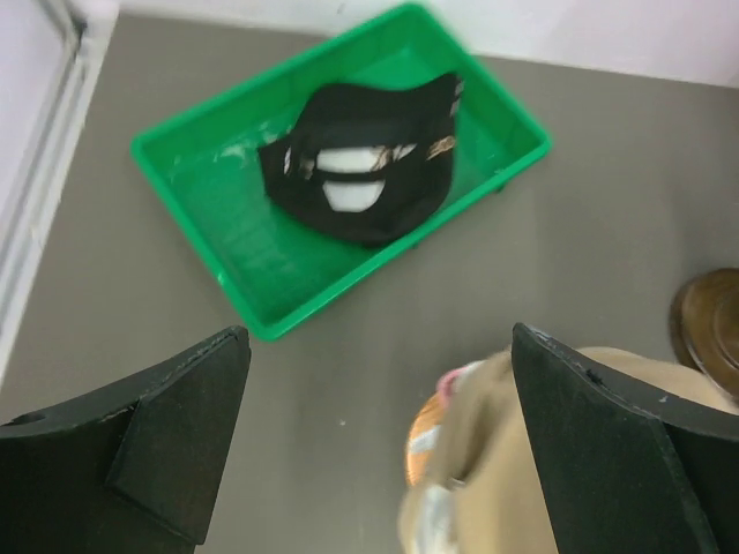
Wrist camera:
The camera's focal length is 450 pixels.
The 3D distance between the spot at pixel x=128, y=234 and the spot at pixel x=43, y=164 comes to 15.6 cm.
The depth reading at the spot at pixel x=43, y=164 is 51.1 cm.
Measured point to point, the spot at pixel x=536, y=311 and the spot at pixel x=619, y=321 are 9.5 cm apart.
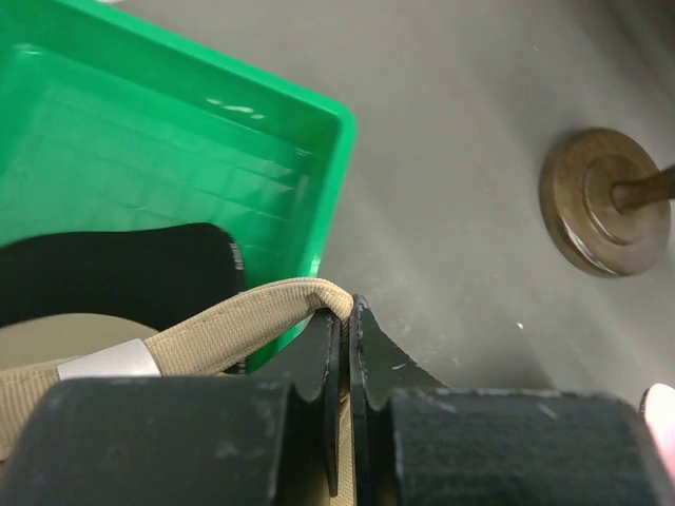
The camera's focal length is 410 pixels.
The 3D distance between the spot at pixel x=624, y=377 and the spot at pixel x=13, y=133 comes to 55.4 cm.
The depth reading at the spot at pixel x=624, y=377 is 40.3 cm.
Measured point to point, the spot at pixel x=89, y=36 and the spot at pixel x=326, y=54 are 17.8 cm apart.
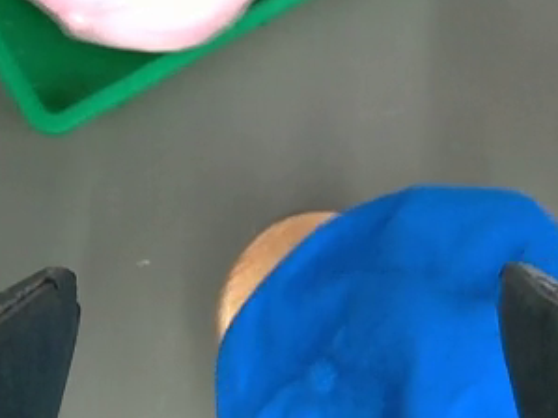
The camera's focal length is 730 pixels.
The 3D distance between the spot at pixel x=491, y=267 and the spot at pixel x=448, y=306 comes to 2.8 cm.
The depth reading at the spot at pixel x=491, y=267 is 32.6 cm.
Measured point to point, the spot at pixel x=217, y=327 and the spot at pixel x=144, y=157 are 13.0 cm apart.
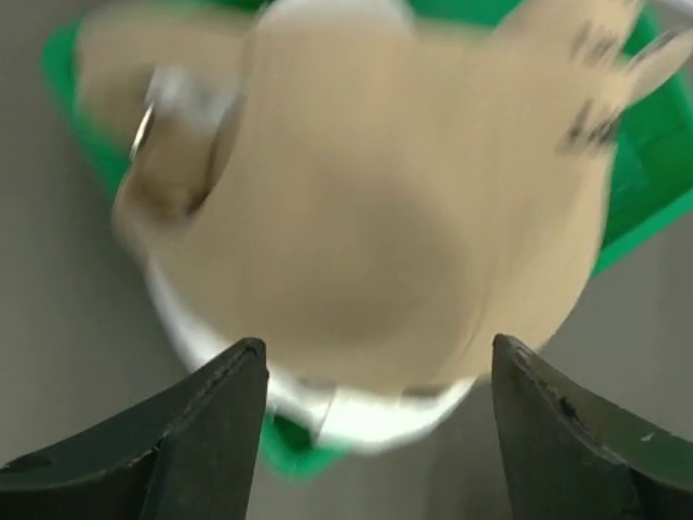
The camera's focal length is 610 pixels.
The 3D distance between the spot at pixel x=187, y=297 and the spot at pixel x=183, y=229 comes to 2.4 cm.
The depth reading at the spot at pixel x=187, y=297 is 20.5 cm.
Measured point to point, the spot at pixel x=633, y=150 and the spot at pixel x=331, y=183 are 36.8 cm apart.
